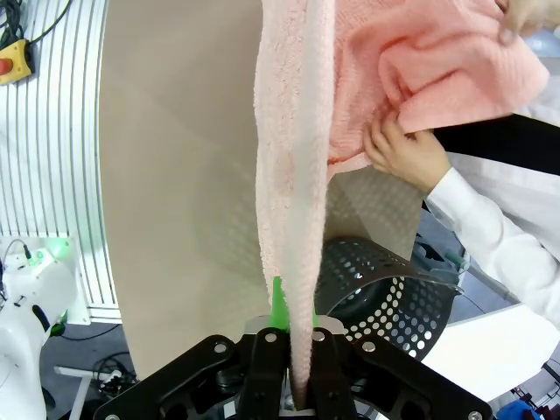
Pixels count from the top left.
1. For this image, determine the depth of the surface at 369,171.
Estimated at 55.1 centimeters.
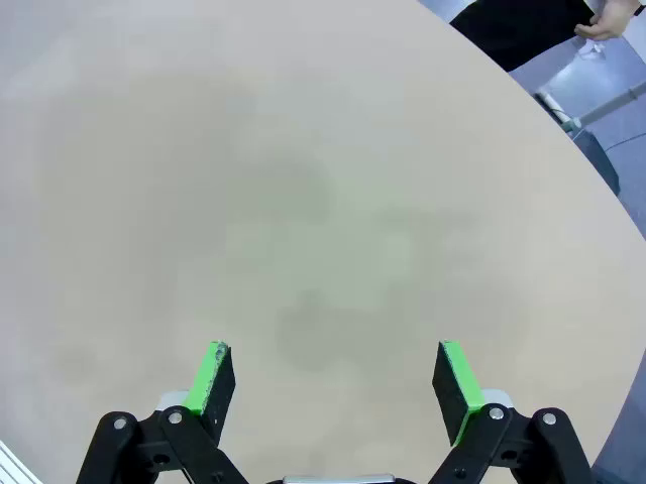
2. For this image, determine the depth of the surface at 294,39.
Estimated at 28.1 centimeters.
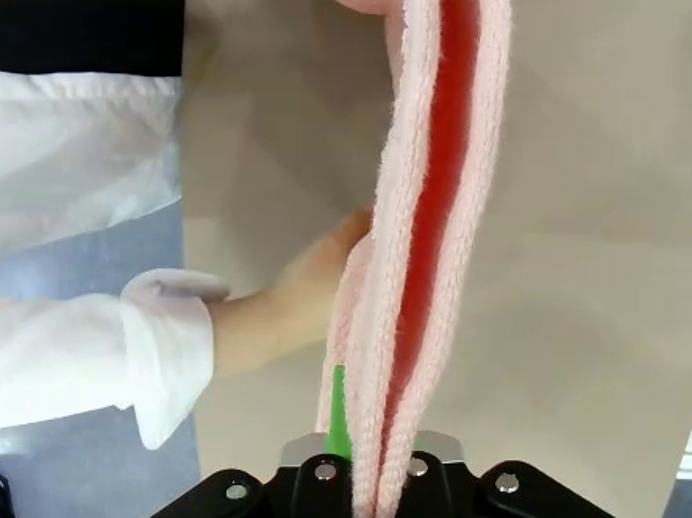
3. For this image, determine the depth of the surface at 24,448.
Estimated at 218.2 centimeters.
